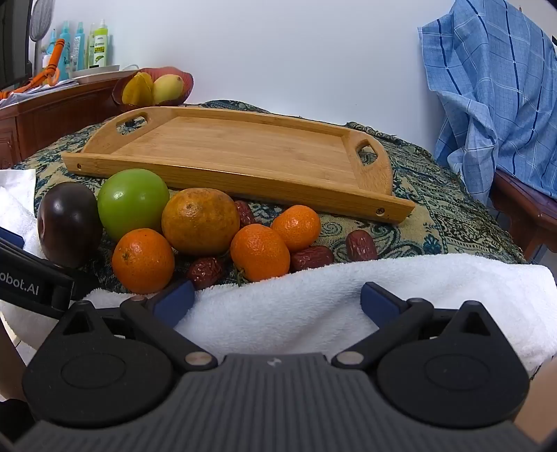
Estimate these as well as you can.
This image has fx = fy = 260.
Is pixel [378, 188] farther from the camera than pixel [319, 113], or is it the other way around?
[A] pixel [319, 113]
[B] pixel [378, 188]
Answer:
A
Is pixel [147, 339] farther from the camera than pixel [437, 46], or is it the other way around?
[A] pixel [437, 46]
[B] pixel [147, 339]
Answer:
A
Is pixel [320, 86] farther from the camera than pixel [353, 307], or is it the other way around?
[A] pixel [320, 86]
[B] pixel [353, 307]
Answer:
A
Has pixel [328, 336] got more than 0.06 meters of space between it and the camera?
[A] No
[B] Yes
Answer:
B
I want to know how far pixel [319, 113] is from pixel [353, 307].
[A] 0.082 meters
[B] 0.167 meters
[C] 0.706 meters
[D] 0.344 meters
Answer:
C
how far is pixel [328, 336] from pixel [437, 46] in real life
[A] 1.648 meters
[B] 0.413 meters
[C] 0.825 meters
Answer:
C
